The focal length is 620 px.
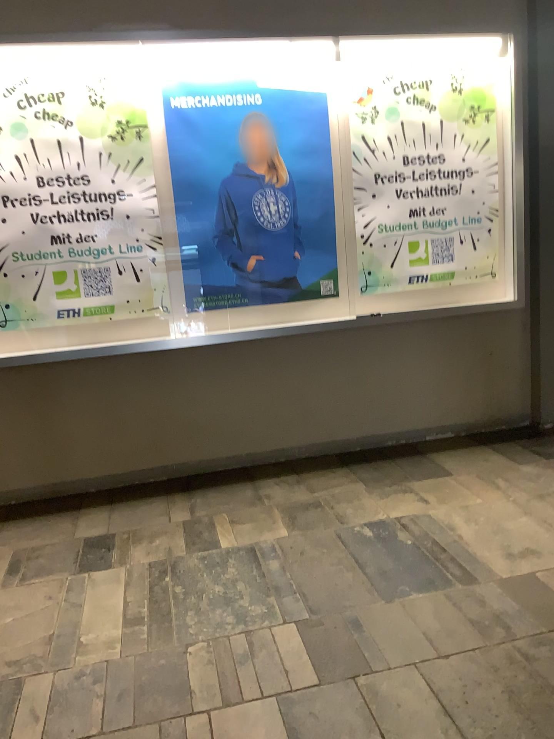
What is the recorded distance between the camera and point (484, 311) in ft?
11.7

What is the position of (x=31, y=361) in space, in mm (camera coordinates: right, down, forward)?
(-1183, -3, 2984)

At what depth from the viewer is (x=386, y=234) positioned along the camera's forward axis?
336cm

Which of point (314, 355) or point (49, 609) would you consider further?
point (314, 355)

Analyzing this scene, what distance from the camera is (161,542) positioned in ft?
8.54

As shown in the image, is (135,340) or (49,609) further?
(135,340)

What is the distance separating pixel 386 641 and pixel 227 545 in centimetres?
88

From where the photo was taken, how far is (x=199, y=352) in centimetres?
329

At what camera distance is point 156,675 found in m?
1.77

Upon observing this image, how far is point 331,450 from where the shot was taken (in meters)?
3.51

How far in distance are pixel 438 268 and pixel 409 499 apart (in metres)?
1.35

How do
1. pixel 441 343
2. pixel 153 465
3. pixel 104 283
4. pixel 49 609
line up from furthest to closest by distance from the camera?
1. pixel 441 343
2. pixel 153 465
3. pixel 104 283
4. pixel 49 609

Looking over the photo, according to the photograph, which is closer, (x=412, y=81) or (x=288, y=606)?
(x=288, y=606)

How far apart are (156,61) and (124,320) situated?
1258mm

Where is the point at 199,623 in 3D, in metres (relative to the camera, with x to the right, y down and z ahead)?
(-0.25, 0.85, 2.01)

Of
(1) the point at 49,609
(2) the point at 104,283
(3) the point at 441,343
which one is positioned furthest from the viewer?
(3) the point at 441,343

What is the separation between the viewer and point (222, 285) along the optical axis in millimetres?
3213

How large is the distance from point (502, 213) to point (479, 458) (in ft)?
4.49

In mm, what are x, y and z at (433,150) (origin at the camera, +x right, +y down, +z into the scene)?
(851, -1144, 3334)

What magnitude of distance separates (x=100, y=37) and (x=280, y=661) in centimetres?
272

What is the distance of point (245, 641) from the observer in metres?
1.90

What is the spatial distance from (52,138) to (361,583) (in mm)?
2414

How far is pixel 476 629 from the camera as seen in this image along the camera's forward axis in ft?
6.10
